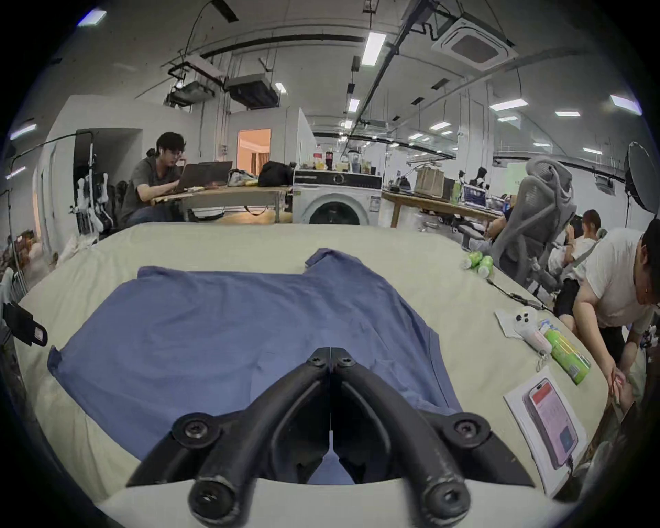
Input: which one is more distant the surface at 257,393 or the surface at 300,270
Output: surface at 300,270
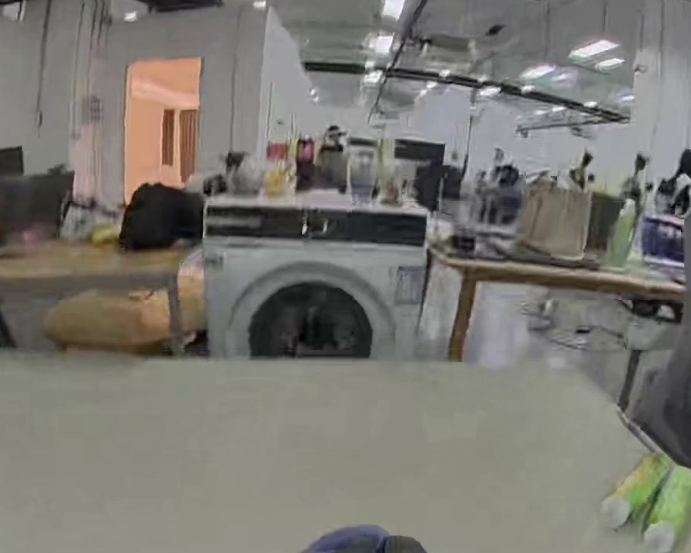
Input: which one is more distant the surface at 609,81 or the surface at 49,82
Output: surface at 609,81
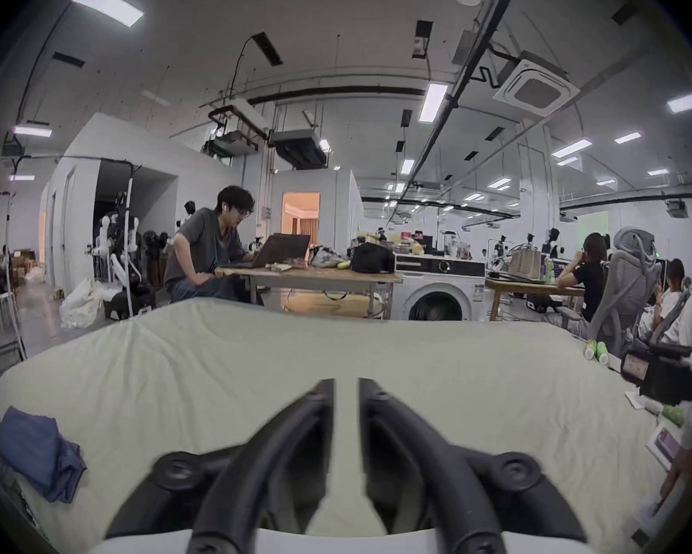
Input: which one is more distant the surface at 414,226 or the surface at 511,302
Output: surface at 414,226
